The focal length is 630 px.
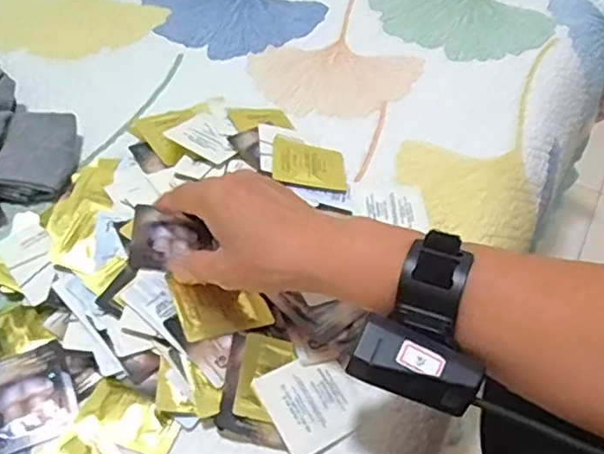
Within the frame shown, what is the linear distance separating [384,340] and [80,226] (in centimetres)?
25.8

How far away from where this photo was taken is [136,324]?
42.5 cm

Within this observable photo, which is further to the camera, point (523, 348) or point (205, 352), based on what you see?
point (205, 352)

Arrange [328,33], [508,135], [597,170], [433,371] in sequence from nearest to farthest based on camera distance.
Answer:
1. [433,371]
2. [508,135]
3. [328,33]
4. [597,170]

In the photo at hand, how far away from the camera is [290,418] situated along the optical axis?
1.330 feet

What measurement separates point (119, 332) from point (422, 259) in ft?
0.69

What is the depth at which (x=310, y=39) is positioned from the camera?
68.6 centimetres

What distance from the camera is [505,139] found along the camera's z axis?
1.949ft

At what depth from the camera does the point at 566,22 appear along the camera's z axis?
2.362 ft

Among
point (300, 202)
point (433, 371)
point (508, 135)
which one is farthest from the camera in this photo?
point (508, 135)

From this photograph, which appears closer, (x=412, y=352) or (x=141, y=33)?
(x=412, y=352)

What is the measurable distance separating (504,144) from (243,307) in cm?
30.3

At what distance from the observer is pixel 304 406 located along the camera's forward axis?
41.2 cm

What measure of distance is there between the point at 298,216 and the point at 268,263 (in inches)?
1.38

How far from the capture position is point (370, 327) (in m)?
0.34

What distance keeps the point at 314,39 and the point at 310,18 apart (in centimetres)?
3.8

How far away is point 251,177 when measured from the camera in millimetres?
411

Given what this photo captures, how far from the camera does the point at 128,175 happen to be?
1.705 feet

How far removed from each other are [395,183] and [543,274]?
0.22 metres

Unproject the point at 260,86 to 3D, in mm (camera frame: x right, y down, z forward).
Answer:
(-43, -145, 645)

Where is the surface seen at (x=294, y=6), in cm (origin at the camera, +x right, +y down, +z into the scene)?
(-0.9, -25.7, 72.7)

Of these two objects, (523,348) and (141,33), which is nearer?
(523,348)

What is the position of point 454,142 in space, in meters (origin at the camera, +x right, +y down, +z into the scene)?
(0.144, -0.080, 0.585)
